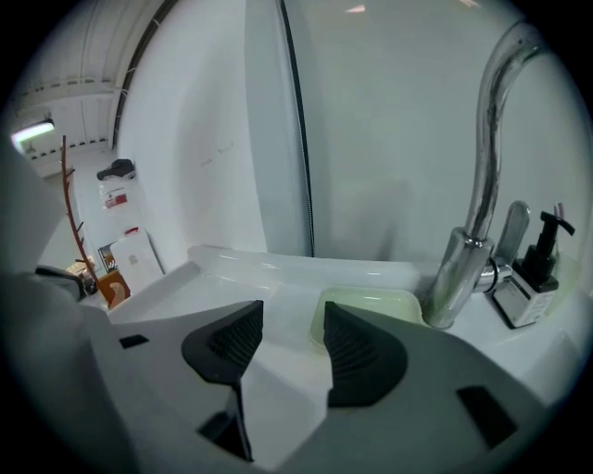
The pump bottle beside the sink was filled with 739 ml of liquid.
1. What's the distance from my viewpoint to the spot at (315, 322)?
From where the picture was taken, the spot at (315, 322) is about 141 mm away.
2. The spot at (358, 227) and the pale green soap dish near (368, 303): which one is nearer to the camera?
Comparing the spot at (358, 227) and the pale green soap dish near (368, 303), the smaller distance from the camera belongs to the pale green soap dish near (368, 303).
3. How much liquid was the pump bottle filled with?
It was filled with 739 ml of liquid.
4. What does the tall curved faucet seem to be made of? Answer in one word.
Metal
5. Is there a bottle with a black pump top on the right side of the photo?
Yes, a bottle with a black pump top stands on the right.
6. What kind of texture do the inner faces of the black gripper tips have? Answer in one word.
Ridged
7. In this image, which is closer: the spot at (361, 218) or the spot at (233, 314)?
For the spot at (361, 218) versus the spot at (233, 314), closer to the camera is the spot at (233, 314).
